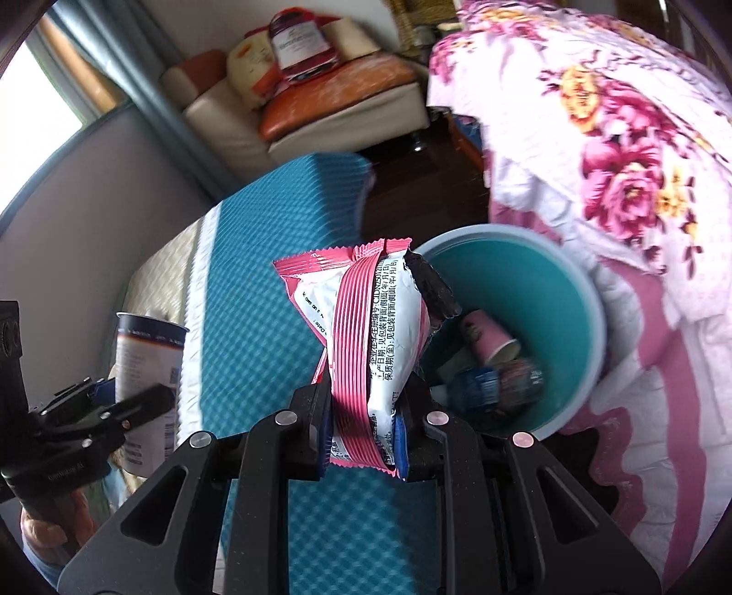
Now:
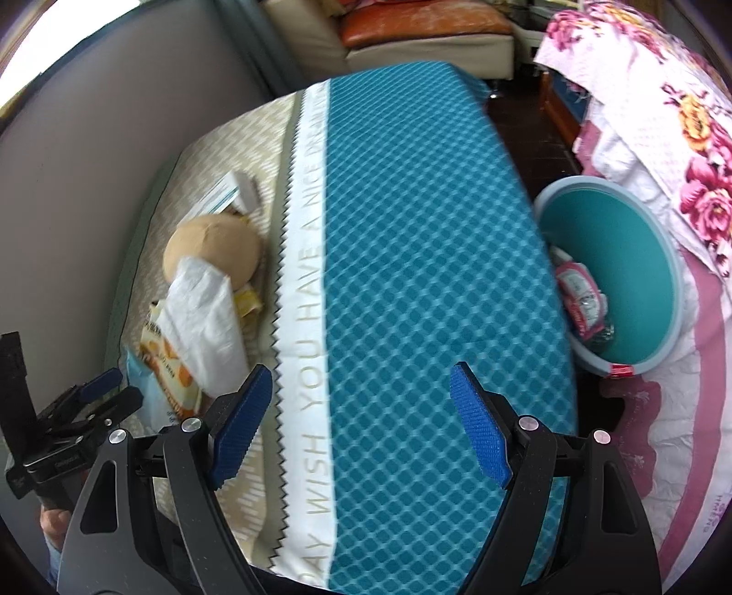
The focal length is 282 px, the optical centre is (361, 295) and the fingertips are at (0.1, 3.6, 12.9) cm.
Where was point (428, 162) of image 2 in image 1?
[268, 285]
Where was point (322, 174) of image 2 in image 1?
[202, 310]
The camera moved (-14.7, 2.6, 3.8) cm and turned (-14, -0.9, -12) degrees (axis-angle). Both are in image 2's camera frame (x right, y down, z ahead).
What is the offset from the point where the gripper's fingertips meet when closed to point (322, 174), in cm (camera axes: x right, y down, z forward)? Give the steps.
Same point in image 1: (202, 310)
Lens distortion: too large to triangulate
Estimated depth ≈ 27.3 cm
Right of the camera ≈ -4.0 cm
Down from the camera ≈ -12.6 cm
From the fingertips = (right, down, depth) − fingertips = (-4.0, -12.6, 27.3) − (0.1, 3.6, 12.9) = (-4.1, -16.2, 14.4) cm
Would the fingertips close on that exact spot? no
